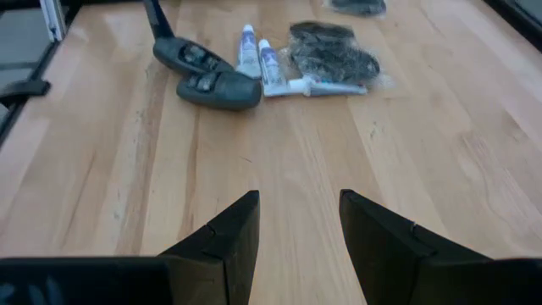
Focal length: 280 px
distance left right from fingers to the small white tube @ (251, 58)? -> left 4.1cm
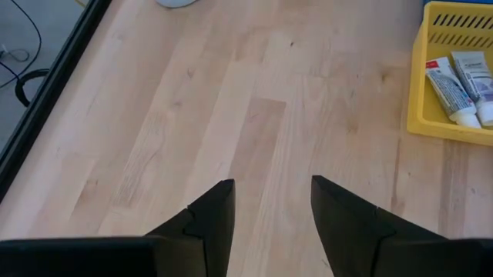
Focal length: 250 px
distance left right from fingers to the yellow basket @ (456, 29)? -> right 23.4cm
